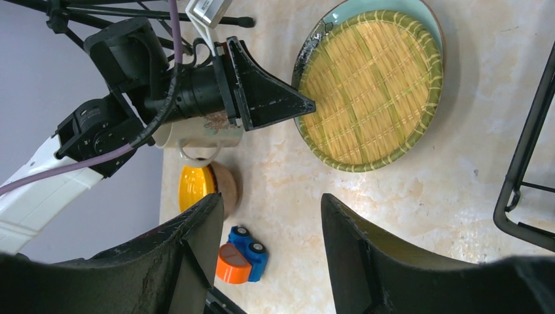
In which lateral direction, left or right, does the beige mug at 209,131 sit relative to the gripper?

Going by the photo, left.

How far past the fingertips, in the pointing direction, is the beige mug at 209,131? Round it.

26 centimetres ahead.

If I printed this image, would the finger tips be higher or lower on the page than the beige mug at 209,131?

The finger tips are lower in the image.

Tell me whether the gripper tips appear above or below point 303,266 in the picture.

In the picture, the gripper tips are above point 303,266.

